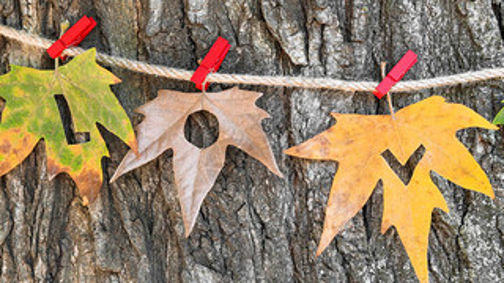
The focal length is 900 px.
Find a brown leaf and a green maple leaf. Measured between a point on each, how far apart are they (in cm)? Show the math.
Brown leaf: pixel (191, 156), depth ≈ 55.4 cm
Green maple leaf: pixel (48, 121), depth ≈ 56.5 cm
Gap in the image plane ≈ 9.4 cm
Depth gap = 56.5 − 55.4 = 1.1 cm
Straight-line distance = √(gap in the image plane² + depth gap²) = √(9.4² + 1.1²) = 9.5 cm
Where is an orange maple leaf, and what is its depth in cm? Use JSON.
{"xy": [375, 169], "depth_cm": 55.4}
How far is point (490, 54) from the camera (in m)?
0.564
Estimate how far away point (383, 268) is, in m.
0.564
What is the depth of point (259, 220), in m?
0.566
